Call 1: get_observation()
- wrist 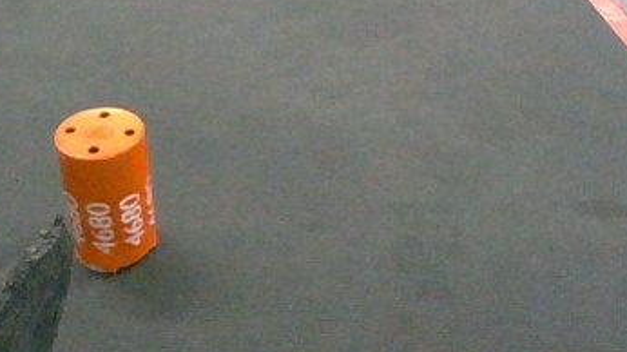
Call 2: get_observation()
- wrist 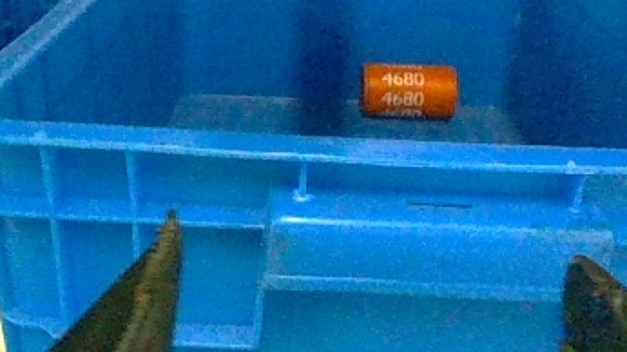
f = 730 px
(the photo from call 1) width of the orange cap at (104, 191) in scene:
0.04 m
